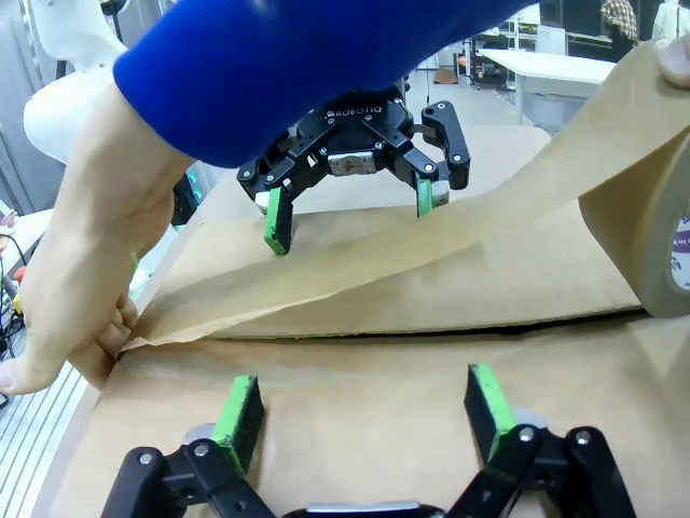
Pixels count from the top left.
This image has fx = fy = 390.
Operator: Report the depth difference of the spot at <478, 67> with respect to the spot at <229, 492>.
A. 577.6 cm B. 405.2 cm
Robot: B
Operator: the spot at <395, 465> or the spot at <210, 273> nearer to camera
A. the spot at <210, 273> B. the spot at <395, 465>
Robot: B
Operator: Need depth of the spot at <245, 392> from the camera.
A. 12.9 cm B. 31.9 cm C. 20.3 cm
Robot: A
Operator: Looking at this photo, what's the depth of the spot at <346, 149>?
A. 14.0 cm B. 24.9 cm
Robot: B
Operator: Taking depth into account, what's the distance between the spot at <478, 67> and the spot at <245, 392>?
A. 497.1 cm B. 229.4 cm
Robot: A
